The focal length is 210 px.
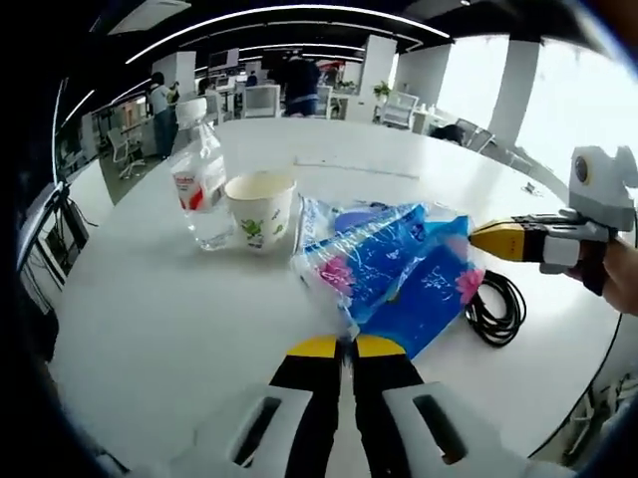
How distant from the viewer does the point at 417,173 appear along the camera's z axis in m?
0.485

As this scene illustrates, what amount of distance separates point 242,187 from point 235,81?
11.119 ft

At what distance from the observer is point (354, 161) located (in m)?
0.479

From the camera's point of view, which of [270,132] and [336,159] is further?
[270,132]

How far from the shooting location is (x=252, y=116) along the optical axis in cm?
200.4

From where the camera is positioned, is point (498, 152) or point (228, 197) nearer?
point (228, 197)

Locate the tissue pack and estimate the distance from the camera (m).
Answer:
(395, 274), 0.147 m

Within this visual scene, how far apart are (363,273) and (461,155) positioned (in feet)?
3.048

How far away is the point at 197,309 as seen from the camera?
17.5 centimetres

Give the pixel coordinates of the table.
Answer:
(151, 299)

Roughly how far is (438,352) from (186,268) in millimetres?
294

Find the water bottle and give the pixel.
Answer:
(201,189)

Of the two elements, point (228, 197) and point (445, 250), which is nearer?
point (445, 250)

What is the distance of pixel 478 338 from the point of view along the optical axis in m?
0.183

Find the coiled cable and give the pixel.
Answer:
[495, 305]

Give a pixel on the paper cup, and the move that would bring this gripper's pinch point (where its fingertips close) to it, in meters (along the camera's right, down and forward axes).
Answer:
(259,209), offset (-0.072, -0.085, 0.065)

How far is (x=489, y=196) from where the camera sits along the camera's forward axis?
483 mm

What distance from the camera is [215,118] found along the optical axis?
1925 millimetres

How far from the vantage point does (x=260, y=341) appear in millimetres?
166

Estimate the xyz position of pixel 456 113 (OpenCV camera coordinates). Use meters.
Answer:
(2.051, -2.315, 2.724)

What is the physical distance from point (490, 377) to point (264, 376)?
0.226 metres

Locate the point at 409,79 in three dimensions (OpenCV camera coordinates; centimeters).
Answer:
(173.1, -407.9, 376.0)
